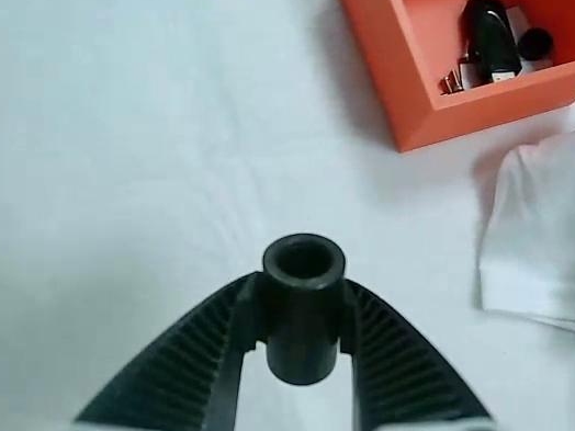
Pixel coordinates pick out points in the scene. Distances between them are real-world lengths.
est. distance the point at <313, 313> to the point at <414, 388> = 3.7 cm
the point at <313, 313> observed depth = 12.1 cm
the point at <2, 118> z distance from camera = 23.5 cm
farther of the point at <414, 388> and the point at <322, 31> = the point at <322, 31>
